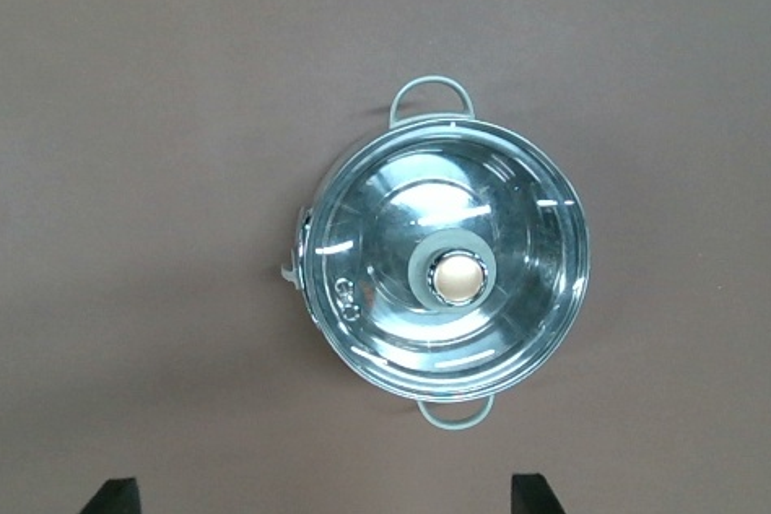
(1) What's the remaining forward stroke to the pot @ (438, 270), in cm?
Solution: Estimated 31.3cm.
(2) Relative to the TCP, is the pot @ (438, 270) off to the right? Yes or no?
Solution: Yes.
